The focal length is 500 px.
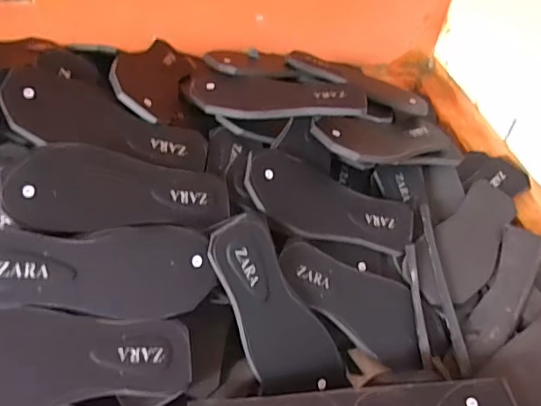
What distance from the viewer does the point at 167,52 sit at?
817 millimetres

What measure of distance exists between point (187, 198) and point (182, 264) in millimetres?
88

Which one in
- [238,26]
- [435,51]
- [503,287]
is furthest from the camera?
[435,51]

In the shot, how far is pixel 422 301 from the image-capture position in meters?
0.655

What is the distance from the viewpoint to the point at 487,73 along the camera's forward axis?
0.931 metres

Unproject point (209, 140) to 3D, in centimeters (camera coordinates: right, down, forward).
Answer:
(-8.3, -8.5, 67.6)

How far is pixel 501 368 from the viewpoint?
589mm

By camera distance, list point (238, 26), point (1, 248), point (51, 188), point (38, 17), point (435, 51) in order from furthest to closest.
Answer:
1. point (435, 51)
2. point (238, 26)
3. point (38, 17)
4. point (51, 188)
5. point (1, 248)

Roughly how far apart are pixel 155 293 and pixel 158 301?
10 mm

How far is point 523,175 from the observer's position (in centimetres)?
84.3

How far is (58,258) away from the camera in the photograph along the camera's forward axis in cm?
50.5

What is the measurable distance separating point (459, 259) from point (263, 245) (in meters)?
0.304

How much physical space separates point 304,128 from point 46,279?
39.5cm

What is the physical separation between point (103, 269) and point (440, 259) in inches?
17.56

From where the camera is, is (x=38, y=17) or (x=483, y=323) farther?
(x=38, y=17)

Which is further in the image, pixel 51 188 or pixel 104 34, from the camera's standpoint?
pixel 104 34

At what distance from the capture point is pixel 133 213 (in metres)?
0.559

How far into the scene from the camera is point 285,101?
70.1cm

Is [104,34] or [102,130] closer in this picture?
[102,130]

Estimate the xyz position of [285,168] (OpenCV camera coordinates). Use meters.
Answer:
(0.021, -0.046, 0.667)

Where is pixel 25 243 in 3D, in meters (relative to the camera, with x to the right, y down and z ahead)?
(-0.243, 0.041, 0.495)

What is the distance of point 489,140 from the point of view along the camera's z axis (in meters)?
0.916

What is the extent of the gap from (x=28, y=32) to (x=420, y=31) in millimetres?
746
